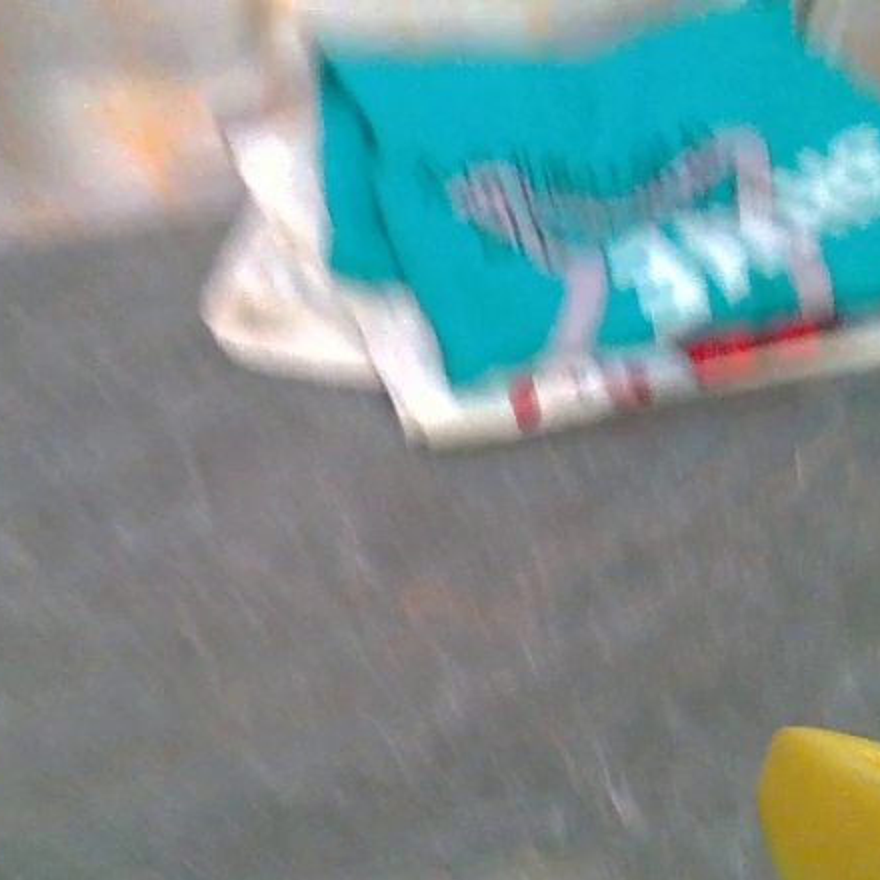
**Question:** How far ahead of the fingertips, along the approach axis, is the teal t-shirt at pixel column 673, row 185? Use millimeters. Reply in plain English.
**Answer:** 265 millimeters ahead.

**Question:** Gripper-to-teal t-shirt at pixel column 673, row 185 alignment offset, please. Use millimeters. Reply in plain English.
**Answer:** Jog 124 millimeters to the right and 40 millimeters up.

